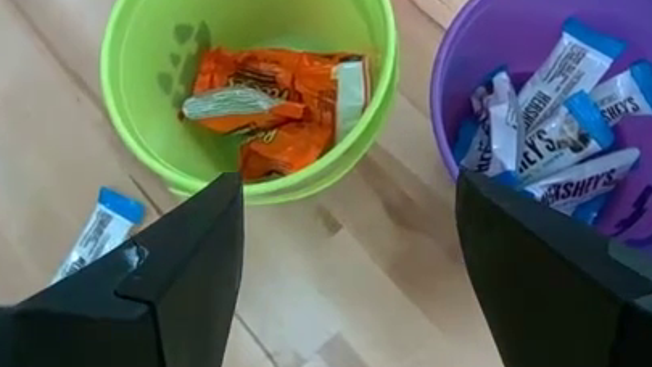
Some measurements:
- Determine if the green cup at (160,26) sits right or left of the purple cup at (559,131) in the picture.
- Left.
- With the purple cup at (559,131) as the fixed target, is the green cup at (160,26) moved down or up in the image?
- Down.
